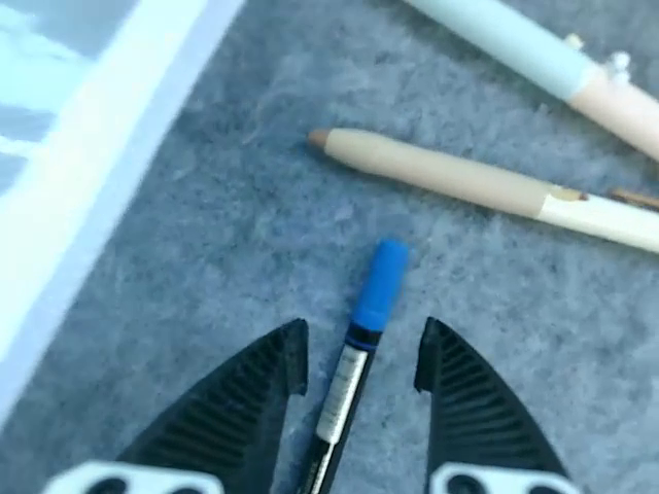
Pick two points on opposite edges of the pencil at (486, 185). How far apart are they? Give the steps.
Physical size ≈ 1.1 cm
Endpoints: (481, 205), (491, 166)
Apparent size = √((491 − 481)² + (205 − 166)²) = 40 px
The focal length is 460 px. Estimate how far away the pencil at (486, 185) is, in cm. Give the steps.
Distance = focal length × physical size ÷ apparent size = 460 × 1.1 ÷ 40 = 12.7 cm
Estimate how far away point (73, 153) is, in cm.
7.7
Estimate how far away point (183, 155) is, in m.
0.139
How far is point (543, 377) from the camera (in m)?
0.141
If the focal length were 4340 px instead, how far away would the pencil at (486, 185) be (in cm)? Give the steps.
Distance = focal length × physical size ÷ apparent size = 4340 × 1.1 ÷ 40 = 119.3 cm
